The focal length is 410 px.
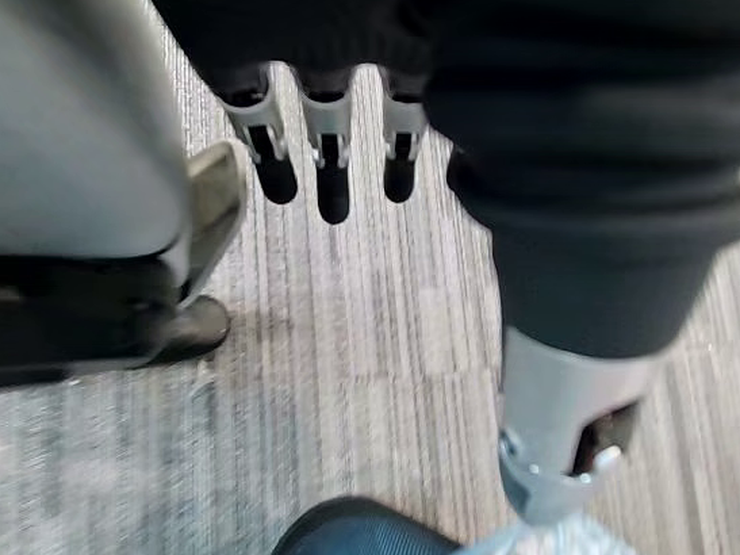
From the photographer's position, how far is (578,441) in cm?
7.0

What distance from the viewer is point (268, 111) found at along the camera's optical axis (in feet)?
0.45

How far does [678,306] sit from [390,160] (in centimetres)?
13.0

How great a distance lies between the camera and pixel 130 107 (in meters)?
0.08

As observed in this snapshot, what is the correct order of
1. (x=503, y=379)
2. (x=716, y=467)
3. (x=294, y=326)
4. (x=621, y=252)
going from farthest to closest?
1. (x=716, y=467)
2. (x=294, y=326)
3. (x=503, y=379)
4. (x=621, y=252)

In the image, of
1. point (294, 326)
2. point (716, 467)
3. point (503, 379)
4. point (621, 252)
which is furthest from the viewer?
point (716, 467)

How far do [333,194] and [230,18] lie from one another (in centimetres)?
11.2

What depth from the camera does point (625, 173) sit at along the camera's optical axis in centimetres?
4.5

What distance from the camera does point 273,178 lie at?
0.18 m

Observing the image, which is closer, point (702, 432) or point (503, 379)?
point (503, 379)

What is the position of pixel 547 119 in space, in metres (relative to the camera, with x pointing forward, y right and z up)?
(0.046, 0.020, 0.018)

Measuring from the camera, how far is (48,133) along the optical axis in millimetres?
66

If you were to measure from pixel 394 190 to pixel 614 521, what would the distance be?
594 millimetres

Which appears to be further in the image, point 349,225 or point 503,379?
point 349,225

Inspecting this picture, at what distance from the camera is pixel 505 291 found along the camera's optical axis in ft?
0.20

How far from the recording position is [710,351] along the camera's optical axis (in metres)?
0.68

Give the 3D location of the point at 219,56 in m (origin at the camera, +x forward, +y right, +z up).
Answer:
(0.073, -0.026, 0.038)

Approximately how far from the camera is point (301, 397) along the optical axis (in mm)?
421

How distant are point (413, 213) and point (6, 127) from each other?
0.48 metres

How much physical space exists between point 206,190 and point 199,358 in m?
0.31

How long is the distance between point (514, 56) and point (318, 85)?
0.239ft

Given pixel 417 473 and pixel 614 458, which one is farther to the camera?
pixel 417 473

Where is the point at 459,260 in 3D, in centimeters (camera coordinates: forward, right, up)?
(53.3, 11.9, 2.3)
